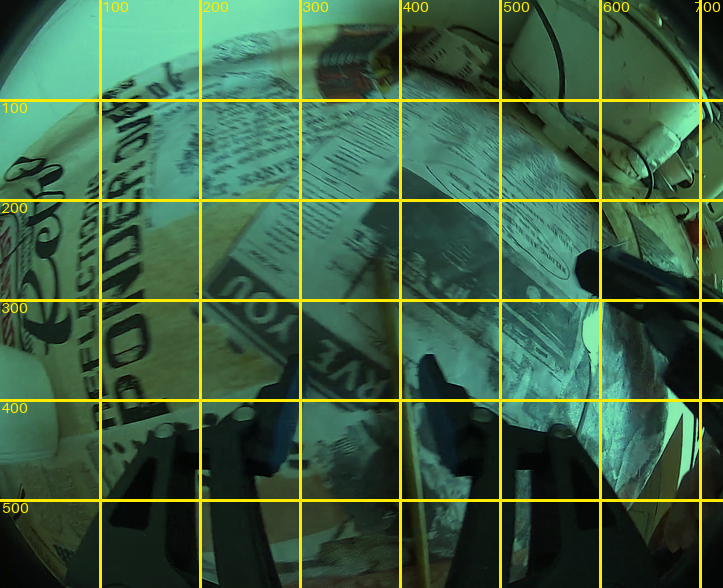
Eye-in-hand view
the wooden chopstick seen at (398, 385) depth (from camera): 0.13 m
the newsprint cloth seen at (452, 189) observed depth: 0.17 m
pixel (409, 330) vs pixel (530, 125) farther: pixel (530, 125)
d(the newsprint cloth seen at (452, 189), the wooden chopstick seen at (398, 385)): 0.13 m
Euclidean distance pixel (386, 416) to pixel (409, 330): 0.04 m
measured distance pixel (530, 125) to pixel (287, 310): 0.31 m
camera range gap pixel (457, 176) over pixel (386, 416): 0.05 m
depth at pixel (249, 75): 0.19 m
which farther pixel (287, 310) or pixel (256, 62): pixel (256, 62)
